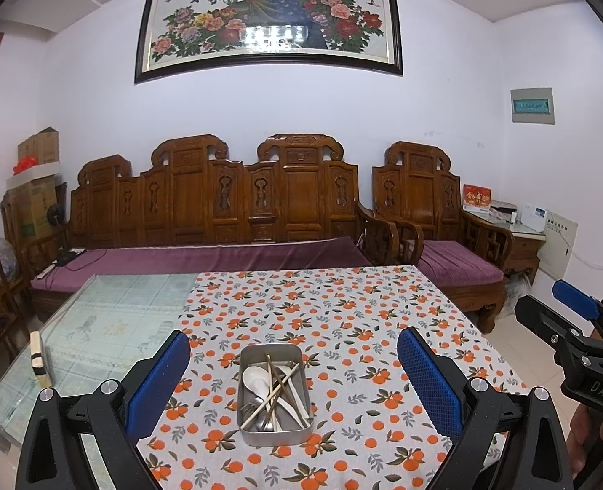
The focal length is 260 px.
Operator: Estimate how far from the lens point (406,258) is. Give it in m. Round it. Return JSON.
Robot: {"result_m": 1.21}
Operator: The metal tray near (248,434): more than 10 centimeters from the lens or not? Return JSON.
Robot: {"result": true}
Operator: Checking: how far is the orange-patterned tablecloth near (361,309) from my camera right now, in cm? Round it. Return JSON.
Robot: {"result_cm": 72}
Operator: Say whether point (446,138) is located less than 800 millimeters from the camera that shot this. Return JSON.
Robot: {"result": false}
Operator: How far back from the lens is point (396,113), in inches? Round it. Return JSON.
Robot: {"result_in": 59}
